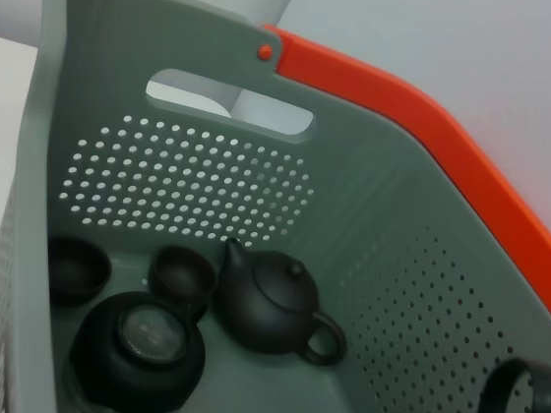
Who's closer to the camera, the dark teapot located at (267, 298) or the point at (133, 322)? Should be the point at (133, 322).
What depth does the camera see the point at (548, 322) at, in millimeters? It's 313 millimeters away.
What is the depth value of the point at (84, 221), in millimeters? It's 379 millimeters away.
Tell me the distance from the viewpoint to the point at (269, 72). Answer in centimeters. About 34.8 centimeters from the camera.
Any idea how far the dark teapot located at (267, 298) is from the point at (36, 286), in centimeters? Best guess: 22.4 centimeters.
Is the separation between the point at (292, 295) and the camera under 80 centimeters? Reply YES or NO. YES.
